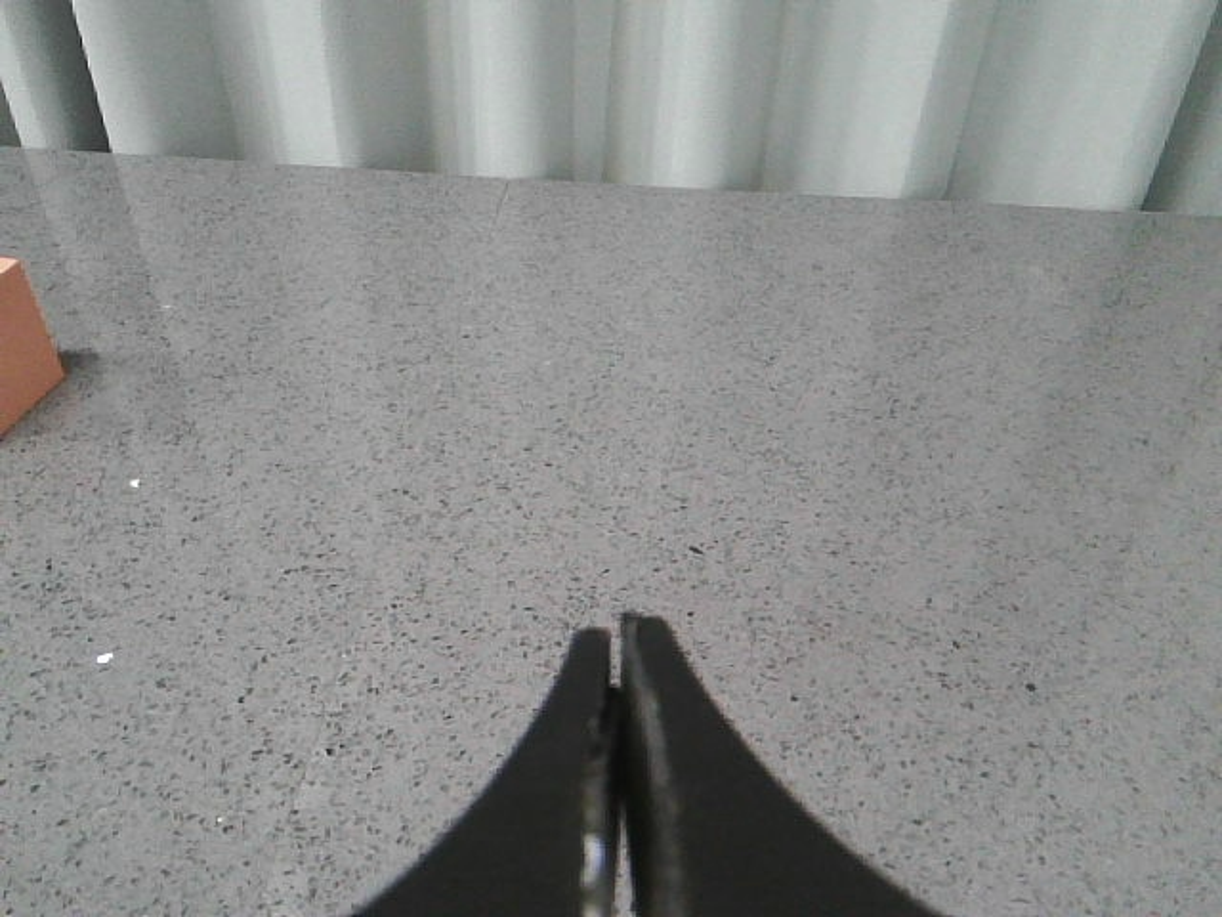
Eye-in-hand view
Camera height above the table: 26.1 cm
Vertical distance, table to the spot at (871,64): 8.5 cm
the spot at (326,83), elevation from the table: 6.0 cm
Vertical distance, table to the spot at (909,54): 9.4 cm
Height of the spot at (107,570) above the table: 0.0 cm
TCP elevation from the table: 16.5 cm
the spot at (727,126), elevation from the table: 4.0 cm
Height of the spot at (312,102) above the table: 4.5 cm
